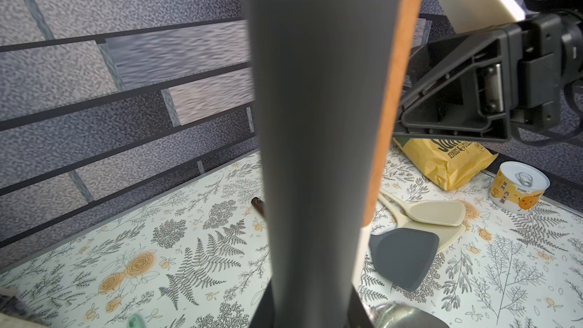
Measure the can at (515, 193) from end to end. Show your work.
Physical size ≈ 9.1 cm
Opposite edges: (508, 210), (529, 165)
Size in the image = √((529 − 508)² + (210 − 165)²) = 50 px
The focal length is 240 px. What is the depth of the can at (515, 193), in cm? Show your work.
Depth = focal length × physical size / size in the image = 240 × 9.1 / 50 = 43.7 cm
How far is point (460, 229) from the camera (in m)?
0.38
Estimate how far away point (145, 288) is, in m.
0.36
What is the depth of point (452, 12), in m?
0.18
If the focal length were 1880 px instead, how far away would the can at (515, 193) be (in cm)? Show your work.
Depth = focal length × physical size / size in the image = 1880 × 9.1 / 50 = 342.2 cm
